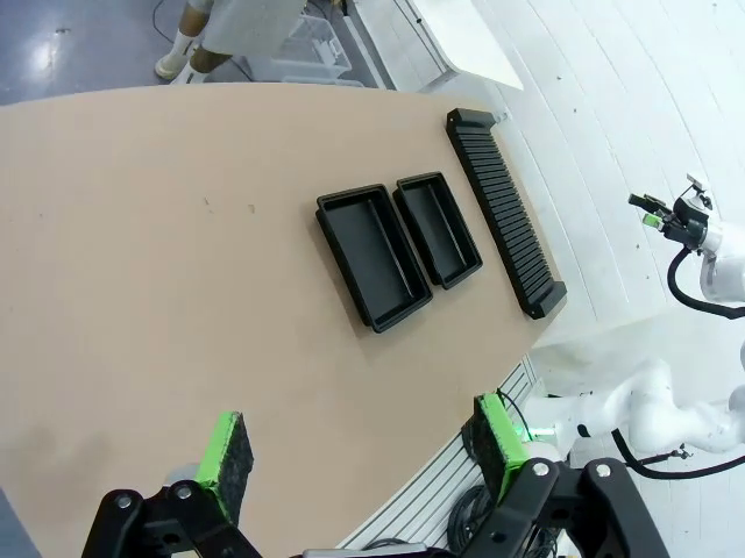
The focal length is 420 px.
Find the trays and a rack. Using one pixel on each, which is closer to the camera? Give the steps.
Trays: at (402, 244), depth ≈ 61.8 cm
Rack: at (503, 209), depth ≈ 88.0 cm
Comparison: 61.8 < 88.0
Closer to the camera: trays
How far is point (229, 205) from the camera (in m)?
0.46
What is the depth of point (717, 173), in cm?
132.6
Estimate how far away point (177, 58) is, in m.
1.37
